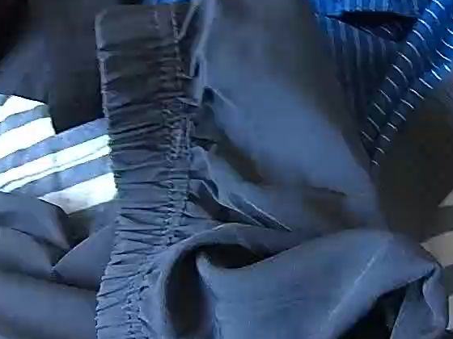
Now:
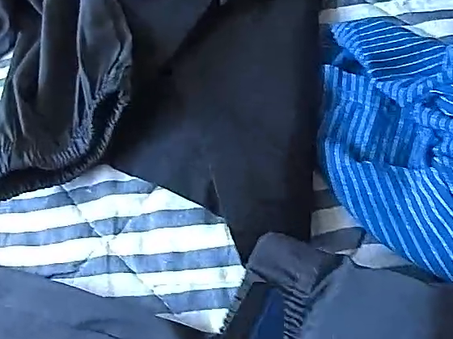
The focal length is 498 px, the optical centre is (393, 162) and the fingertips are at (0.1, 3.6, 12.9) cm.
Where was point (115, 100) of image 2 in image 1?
out of view
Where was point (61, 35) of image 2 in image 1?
out of view
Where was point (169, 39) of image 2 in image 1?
out of view
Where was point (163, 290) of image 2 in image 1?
[10, 188]
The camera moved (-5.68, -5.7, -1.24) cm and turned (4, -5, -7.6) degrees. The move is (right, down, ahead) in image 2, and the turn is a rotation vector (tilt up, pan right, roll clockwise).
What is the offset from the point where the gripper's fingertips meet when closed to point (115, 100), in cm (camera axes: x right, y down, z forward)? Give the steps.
Same point in image 1: out of view, so can't triangulate
Depth by eye ≈ 23.7 cm
Right of the camera ≈ -15.0 cm
Down from the camera ≈ -3.4 cm
From the fingertips = (right, down, depth) - fingertips = (-15.0, -3.4, 23.7) - (0.1, 3.6, 12.9) = (-15.1, -7.0, 10.8) cm
Between the fingers? no
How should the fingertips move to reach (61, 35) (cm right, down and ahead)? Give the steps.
Same point in image 1: out of view, so can't triangulate
Depth by eye ≈ 24.7 cm
Right of the camera ≈ -20.3 cm
Down from the camera ≈ -7.8 cm
From the fingertips = (right, down, depth) - fingertips = (-20.3, -7.8, 24.7) - (0.1, 3.6, 12.9) = (-20.4, -11.4, 11.8) cm
Between the fingers? no
